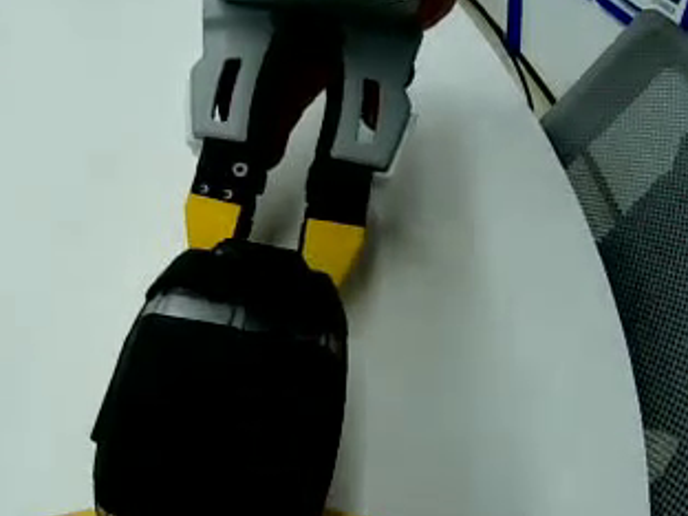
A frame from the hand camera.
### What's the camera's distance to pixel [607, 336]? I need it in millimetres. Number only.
224

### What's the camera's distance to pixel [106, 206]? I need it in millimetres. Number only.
200

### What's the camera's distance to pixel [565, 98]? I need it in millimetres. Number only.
354

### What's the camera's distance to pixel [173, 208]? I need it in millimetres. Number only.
207

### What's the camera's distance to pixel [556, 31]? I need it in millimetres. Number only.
2245

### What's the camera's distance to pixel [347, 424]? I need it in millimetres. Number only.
160

